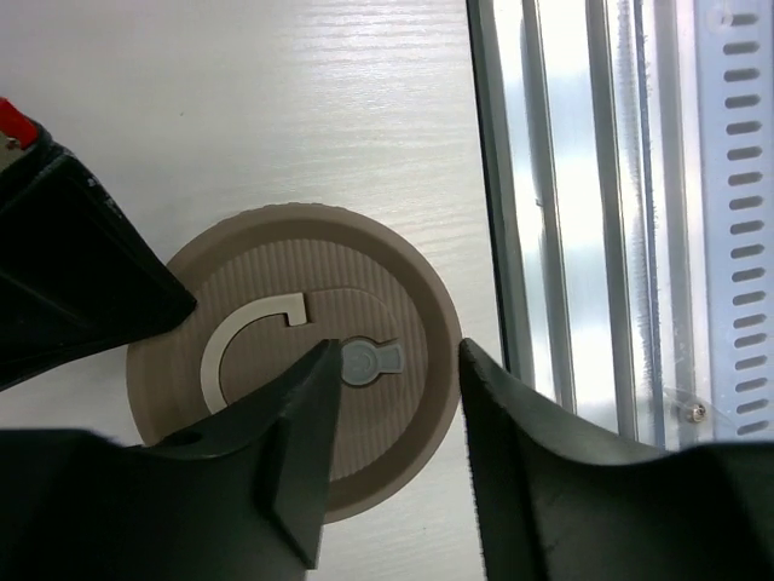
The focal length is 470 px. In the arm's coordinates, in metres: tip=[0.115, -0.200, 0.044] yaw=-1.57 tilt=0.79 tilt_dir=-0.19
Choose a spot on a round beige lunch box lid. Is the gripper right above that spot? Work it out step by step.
Round beige lunch box lid: at (364, 283)
Going straight down, the gripper lands at: (387, 339)
Offset right in the image ≈ -0.007 m
Offset up in the image ≈ 0.020 m
Image right, in the arm's axes = (cos(yaw), sin(yaw)) = (cos(-1.57), sin(-1.57)) = (0.001, -1.000)
Image up, in the arm's axes = (-sin(yaw), cos(yaw)) = (1.000, 0.001)
Move = offset right × image right + offset up × image up = -0.007 × (0.001, -1.000) + 0.020 × (1.000, 0.001) = (0.020, 0.007) m
Goal = tip + move = (0.115, -0.200) + (0.020, 0.007) = (0.135, -0.193) m
Length of the move = √(0.020² + 0.007²) = 0.021 m
Lined up (within 0.02 m)? 0.021 ≥ 0.02, so no
